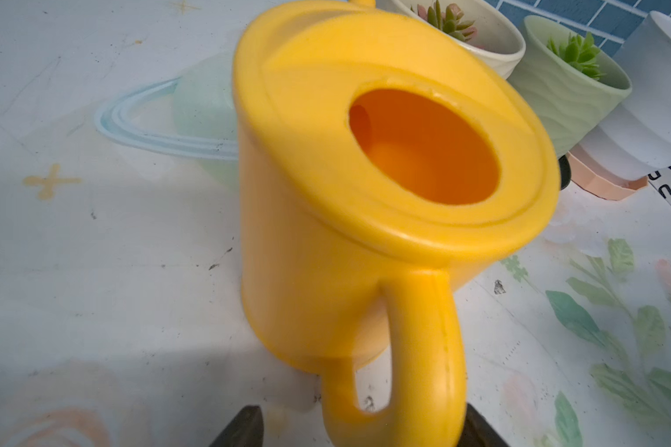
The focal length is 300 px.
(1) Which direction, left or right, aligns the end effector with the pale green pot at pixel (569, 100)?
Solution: Easy: right.
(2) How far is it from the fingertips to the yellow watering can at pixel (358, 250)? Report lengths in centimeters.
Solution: approx 6 centimeters
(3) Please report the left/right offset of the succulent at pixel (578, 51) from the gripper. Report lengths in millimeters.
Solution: 176 millimeters to the right, more or less.
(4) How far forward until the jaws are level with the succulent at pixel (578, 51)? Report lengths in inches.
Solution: Around 8 inches to go.
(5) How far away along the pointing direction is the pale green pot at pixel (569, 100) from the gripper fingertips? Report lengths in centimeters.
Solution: 18 centimeters forward.
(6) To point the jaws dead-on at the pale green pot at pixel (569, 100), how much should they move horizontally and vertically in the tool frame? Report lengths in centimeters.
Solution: Shift 16 centimeters to the right and 8 centimeters up.
